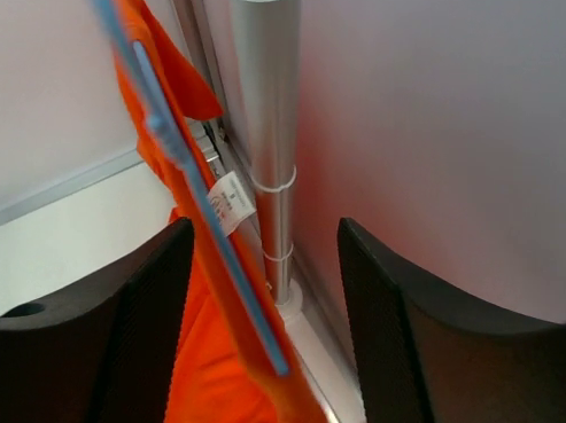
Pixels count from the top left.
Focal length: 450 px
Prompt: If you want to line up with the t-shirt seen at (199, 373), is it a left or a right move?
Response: left

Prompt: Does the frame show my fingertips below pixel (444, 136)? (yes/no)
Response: Yes

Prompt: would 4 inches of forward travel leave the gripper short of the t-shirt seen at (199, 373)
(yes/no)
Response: No

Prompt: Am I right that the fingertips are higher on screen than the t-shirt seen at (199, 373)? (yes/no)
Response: Yes

